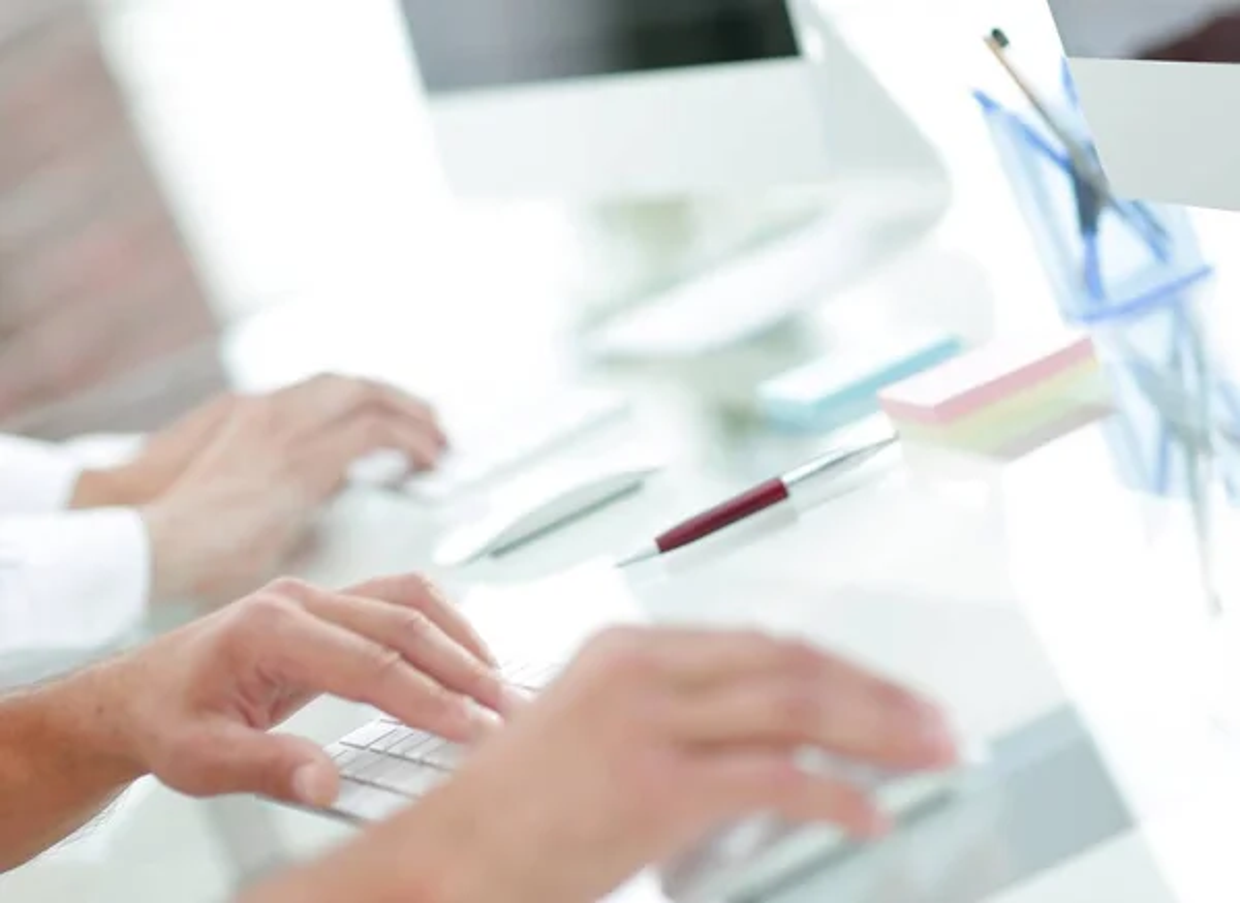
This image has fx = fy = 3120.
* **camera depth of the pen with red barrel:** 4ft
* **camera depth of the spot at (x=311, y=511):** 5ft
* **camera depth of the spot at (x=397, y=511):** 5ft
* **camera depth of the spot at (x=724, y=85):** 5ft
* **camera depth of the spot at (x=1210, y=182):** 4ft
